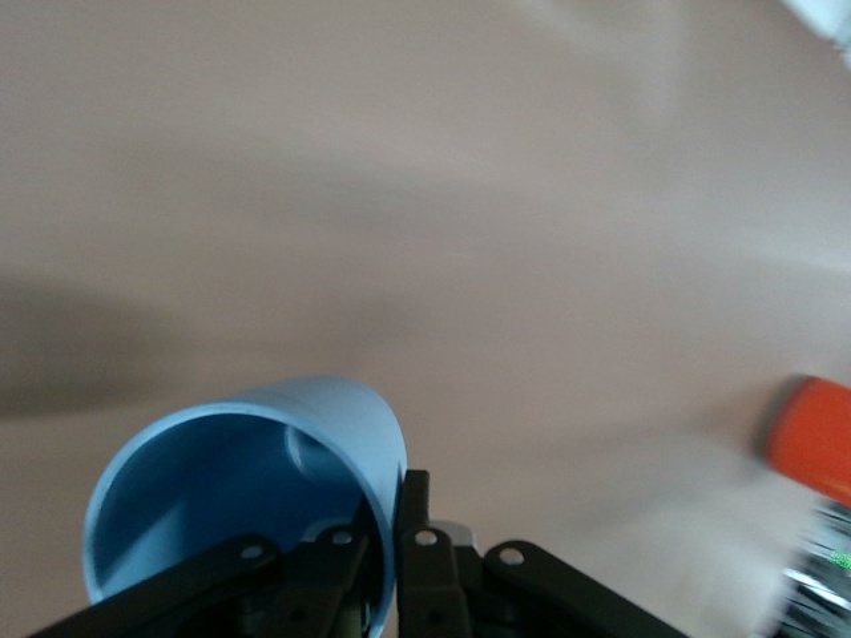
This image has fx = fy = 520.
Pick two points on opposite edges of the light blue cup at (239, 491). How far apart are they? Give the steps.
Physical size ≈ 7.2 cm
Endpoints: (103, 475), (394, 511)
Size in pixels = √((394 - 103)² + (511 - 475)²) = 293 px
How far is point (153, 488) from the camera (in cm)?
14.7
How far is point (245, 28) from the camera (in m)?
0.27
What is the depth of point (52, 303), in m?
0.26
